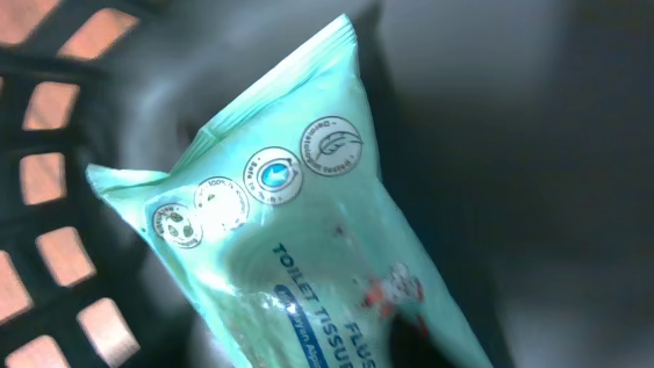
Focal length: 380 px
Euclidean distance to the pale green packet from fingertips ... 3 centimeters
